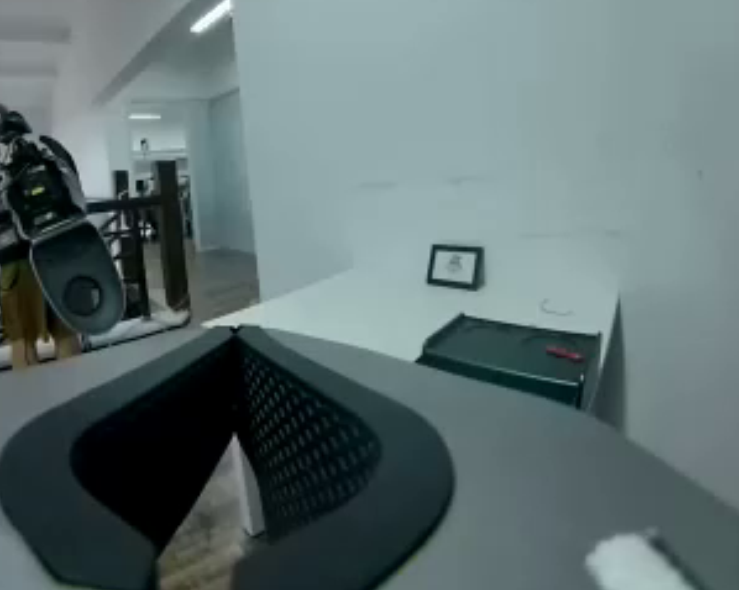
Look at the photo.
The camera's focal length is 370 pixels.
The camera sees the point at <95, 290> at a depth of 45.5 in.
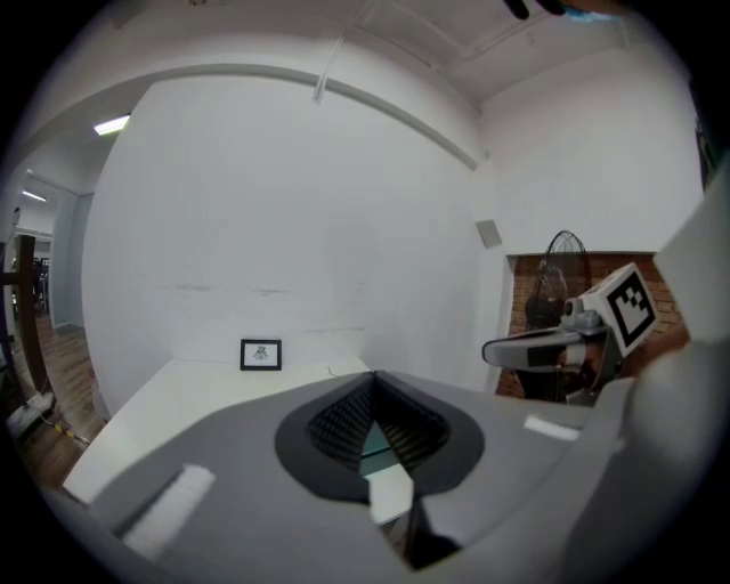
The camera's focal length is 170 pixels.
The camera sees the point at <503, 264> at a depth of 41.1 in.
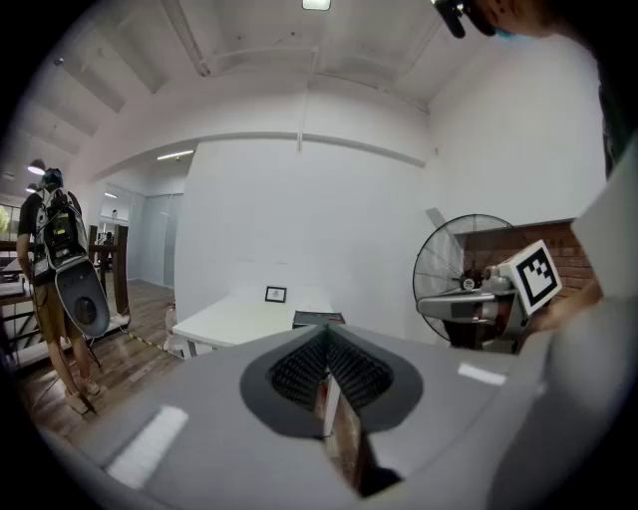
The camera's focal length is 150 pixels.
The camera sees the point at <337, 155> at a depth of 43.8 in.
